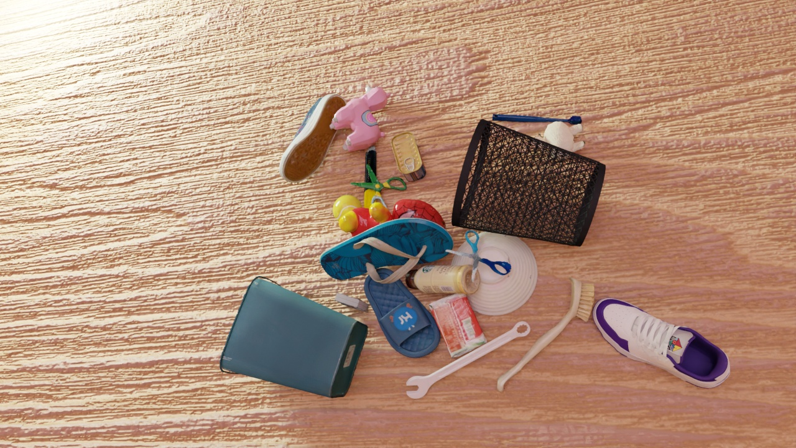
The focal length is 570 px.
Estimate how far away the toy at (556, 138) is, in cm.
119.3
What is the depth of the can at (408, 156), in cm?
126.1
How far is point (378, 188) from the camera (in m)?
1.261
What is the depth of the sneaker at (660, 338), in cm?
100.4
